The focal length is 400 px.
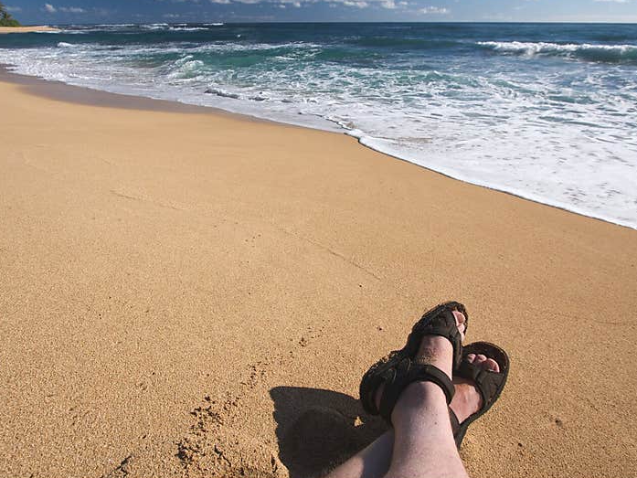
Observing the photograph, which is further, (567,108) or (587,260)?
(567,108)

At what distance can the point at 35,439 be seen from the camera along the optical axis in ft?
3.89

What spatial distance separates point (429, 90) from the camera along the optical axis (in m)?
9.19

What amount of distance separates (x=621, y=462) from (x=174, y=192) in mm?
2866

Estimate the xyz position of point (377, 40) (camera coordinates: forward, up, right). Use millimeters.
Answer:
(26653, 12961, 3848)

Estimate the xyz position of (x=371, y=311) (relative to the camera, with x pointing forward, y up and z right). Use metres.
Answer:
(1.93, -0.35, 0.25)

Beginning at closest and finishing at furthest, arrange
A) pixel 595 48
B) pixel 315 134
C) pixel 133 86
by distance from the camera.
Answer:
pixel 315 134
pixel 133 86
pixel 595 48

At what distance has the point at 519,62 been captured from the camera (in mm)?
15497

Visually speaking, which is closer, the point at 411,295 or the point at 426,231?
the point at 411,295

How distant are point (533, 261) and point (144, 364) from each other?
216 centimetres

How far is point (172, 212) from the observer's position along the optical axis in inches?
105

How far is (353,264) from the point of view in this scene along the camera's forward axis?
227 cm

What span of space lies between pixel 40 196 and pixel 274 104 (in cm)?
549

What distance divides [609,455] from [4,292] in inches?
97.4

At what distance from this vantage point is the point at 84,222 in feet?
8.01

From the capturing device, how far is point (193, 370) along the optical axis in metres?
1.50

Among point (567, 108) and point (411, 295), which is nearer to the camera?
point (411, 295)

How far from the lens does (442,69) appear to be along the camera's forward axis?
43.0ft

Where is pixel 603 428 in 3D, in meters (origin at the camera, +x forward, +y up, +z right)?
(1.44, -0.67, 1.00)

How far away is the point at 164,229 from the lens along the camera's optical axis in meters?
2.44

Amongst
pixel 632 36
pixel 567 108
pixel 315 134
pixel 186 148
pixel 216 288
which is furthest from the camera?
pixel 632 36

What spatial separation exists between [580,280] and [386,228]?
113cm

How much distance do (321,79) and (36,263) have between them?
1018 centimetres
